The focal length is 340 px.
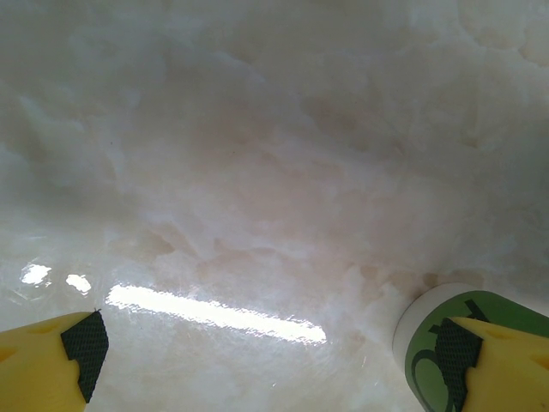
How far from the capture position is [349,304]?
0.532 feet

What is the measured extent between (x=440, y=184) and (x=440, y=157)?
1.3 cm

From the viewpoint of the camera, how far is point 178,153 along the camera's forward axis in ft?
0.414

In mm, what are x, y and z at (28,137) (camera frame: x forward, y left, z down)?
(113, 82, -24)

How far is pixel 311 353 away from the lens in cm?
16.5

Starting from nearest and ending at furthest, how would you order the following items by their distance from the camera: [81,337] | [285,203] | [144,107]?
[81,337] → [144,107] → [285,203]

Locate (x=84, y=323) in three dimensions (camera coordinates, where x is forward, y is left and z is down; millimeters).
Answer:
(85, 47, 29)

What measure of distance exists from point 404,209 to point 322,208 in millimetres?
41

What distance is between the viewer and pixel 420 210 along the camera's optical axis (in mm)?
158

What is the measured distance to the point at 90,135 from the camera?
0.386 feet

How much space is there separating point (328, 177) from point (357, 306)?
6.7 centimetres

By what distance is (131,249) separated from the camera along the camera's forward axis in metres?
0.131

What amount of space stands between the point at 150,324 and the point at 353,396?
0.114 metres

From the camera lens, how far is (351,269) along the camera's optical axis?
0.516 feet

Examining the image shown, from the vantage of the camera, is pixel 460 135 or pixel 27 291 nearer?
pixel 27 291

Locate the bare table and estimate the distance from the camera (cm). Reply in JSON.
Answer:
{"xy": [256, 154], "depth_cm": 13.3}

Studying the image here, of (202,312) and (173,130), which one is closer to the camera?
(173,130)

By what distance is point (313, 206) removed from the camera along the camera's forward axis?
0.144 m
